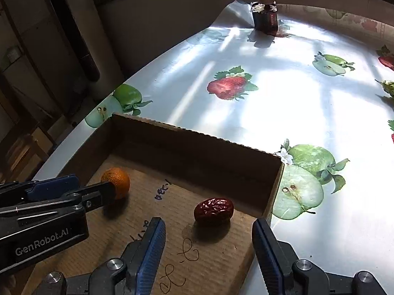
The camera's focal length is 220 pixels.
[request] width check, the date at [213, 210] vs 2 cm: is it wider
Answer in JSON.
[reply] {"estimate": true}
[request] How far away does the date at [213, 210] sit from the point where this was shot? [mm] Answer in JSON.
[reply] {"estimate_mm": 163}
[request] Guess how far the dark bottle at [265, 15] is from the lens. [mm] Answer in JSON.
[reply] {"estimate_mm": 371}
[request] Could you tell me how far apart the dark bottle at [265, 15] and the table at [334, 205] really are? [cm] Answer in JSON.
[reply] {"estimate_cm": 41.5}
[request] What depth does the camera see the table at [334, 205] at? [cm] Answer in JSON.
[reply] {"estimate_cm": 16.6}
